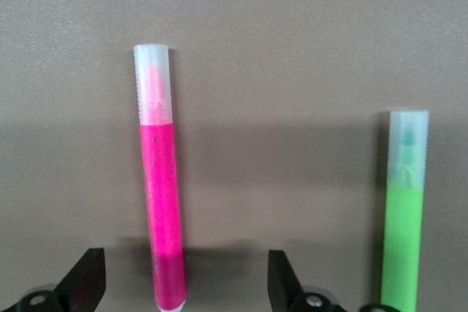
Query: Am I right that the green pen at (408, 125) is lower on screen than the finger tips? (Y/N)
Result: N.
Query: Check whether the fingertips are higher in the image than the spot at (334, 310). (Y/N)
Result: Y.
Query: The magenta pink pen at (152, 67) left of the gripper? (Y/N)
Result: Y
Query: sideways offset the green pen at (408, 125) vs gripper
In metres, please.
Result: 0.100 metres right to line up with the green pen at (408, 125).
